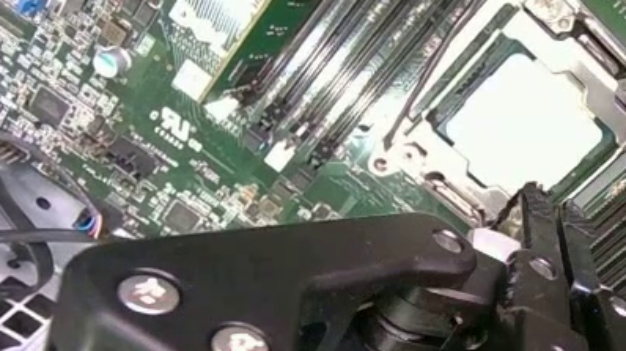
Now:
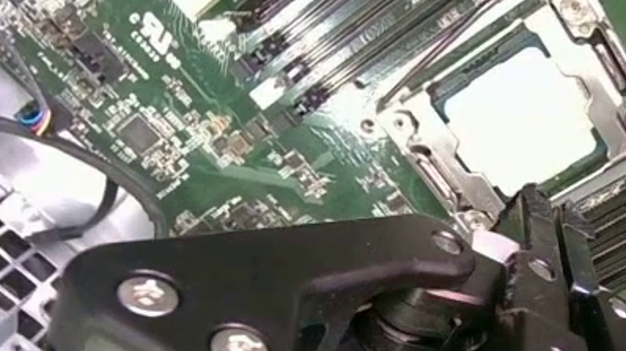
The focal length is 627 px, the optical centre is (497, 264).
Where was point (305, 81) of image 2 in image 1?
[313, 136]
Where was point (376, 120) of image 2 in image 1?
[387, 157]
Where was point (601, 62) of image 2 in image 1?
[588, 51]
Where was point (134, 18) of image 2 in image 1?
[154, 115]
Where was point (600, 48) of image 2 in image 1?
[583, 38]
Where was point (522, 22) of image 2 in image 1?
[501, 32]
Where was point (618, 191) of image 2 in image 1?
out of view
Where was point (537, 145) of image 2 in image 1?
[544, 147]
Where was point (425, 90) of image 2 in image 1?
[425, 119]
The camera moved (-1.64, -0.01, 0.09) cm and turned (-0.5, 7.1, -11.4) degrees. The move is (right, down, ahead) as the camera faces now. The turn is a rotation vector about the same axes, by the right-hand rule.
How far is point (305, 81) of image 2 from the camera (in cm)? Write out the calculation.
Same point in image 1: (313, 136)
Lens distortion: small
With the camera's turn undone = (313, 136) rotated by (0.5, -7.1, 11.4) degrees = (256, 81)
Disparity in x = 256 - 305 = -49 px
Pixels from centre = 256 - 497 = -241 px
Depth = (focal length * move right - pixels from centre * move ahead) / disparity = (627 * (-1.64) - (-241) * 0.09) / (-49) = (-1028.28 - (-21.69)) / (-49) = -1006.59 / (-49) = 20.5 cm
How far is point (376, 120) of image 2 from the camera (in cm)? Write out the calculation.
Same point in image 1: (387, 157)
Lens distortion: small
With the camera's turn undone = (387, 157) rotated by (0.5, -7.1, 11.4) degrees = (330, 120)
Disparity in x = 330 - 376 = -46 px
Pixels from centre = 330 - 497 = -167 px
Depth = (focal length * move right - pixels from centre * move ahead) / disparity = (627 * (-1.64) - (-167) * 0.09) / (-46) = (-1028.28 - (-15.03)) / (-46) = -1013.25 / (-46) = 22.0 cm
